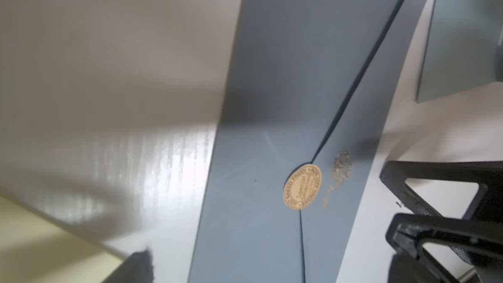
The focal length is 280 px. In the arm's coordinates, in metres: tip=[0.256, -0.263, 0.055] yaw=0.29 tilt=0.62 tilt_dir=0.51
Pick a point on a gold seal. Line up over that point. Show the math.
Gold seal: at (302, 186)
Spot straight below the gripper: (225, 208)
Gap right in the picture ≈ 0.043 m
Gap up in the picture ≈ -0.004 m
Picture right, in the arm's axes = (cos(yaw), sin(yaw)) = (cos(0.29), sin(0.29)) = (0.958, 0.286)
Picture up, in the arm's axes = (-sin(yaw), cos(yaw)) = (-0.286, 0.958)
Move = gap right · picture right + gap up · picture up = 0.043 · (0.958, 0.286) + (-0.004) · (-0.286, 0.958) = (0.042, 0.008) m
New position = tip + move = (0.256, -0.263) + (0.042, 0.008) = (0.298, -0.255) m
Distance to move = √(0.042² + 0.008²) = 0.043 m
Already lined up (within 0.02 m)? 0.043 ≥ 0.02, so no
